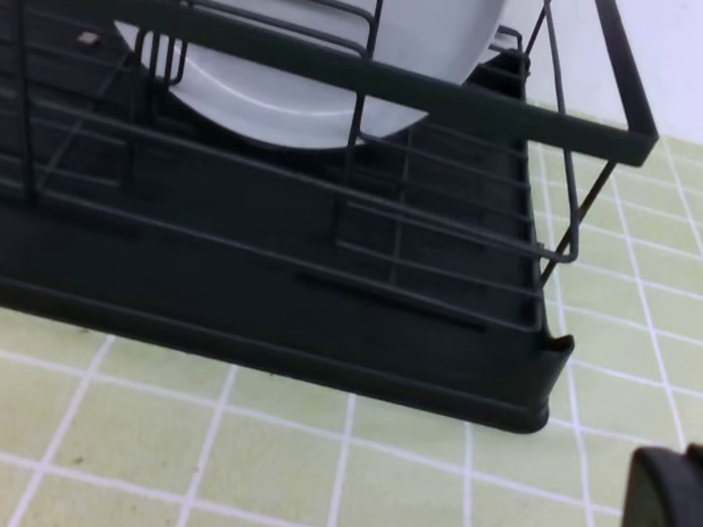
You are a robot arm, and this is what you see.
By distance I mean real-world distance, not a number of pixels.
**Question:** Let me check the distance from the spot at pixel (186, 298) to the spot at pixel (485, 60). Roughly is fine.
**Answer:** approx 296 mm

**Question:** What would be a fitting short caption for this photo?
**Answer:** Dish rack on a tiled surface

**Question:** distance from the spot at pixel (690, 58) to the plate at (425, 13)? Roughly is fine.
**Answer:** 244 mm or so.

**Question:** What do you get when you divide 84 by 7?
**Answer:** 84 divided by 7 is 12.

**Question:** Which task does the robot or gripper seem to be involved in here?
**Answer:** It seems to be placing a dish in a drying rack or taking one out.

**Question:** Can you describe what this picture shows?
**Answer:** A black wire dish rack with a black tray stands on a pale green tiled surface, holding a white dish.

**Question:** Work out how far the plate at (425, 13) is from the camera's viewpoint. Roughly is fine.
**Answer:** It's 412 mm away.

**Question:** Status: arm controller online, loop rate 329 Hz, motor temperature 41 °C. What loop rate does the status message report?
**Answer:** The reported loop rate is 329 Hz.

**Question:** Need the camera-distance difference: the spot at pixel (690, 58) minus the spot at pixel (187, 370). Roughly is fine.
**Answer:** About 249 mm further away.

